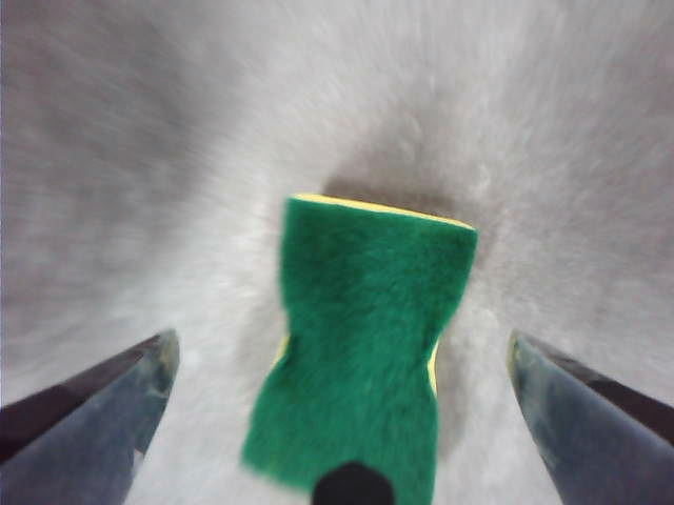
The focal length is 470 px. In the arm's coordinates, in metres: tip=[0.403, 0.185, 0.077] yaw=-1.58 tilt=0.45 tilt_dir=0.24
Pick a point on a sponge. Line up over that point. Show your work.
Sponge: at (375, 274)
Spot straight below the gripper: (354, 332)
Gap right in the image ≈ 0.007 m
Gap up in the image ≈ 0.020 m
Image right, in the arm's axes = (cos(yaw), sin(yaw)) = (cos(-1.58), sin(-1.58)) = (-0.009, -1.000)
Image up, in the arm's axes = (-sin(yaw), cos(yaw)) = (1.000, -0.009)
Move = gap right × image right + gap up × image up = 0.007 × (-0.009, -1.000) + 0.020 × (1.000, -0.009) = (0.020, -0.007) m
New position = tip + move = (0.403, 0.185) + (0.020, -0.007) = (0.423, 0.178) m
Distance to move = √(0.020² + (-0.007)²) = 0.021 m
Already lined up (within 0.02 m)? 0.021 ≥ 0.02, so no
